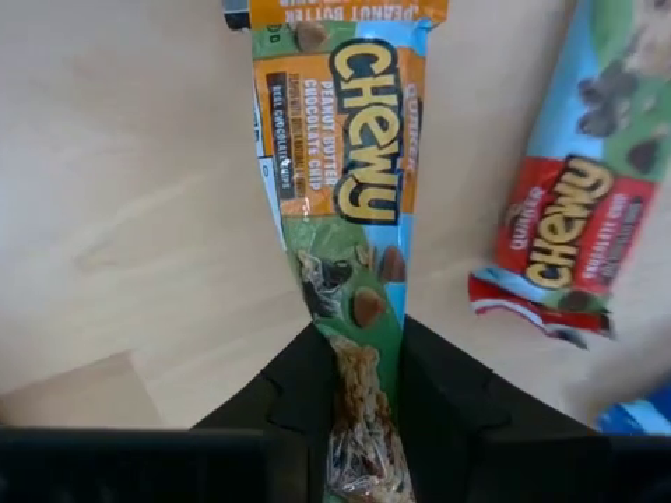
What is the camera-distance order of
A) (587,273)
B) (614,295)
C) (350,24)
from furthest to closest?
(614,295) > (587,273) > (350,24)

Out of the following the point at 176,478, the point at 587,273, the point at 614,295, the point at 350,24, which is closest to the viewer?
the point at 176,478

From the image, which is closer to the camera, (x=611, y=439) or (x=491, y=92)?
(x=611, y=439)

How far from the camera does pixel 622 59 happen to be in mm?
115

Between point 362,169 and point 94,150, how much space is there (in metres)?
0.108

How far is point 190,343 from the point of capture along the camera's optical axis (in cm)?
15.8

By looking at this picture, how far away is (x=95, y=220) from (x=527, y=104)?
0.143 metres

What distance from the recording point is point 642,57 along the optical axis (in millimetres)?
114

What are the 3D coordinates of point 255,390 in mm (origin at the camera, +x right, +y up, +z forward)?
(-12, -21, 67)

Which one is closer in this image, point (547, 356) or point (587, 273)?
point (587, 273)

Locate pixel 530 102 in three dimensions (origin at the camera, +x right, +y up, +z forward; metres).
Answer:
(0.056, 0.043, 0.136)

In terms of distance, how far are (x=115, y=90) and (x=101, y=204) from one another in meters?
0.038

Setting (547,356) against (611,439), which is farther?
(547,356)

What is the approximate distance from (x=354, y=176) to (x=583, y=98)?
3.02 inches

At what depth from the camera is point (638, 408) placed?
145mm

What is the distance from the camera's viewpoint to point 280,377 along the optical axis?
0.071 m

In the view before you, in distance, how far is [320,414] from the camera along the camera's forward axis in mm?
68

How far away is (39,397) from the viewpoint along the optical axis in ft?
0.546

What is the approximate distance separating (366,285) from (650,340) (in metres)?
0.119

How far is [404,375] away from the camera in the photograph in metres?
0.082

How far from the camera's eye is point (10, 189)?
14.8 centimetres

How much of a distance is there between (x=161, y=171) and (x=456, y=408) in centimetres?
12.0

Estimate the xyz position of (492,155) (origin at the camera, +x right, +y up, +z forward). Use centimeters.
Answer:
(4.7, 2.9, 14.0)
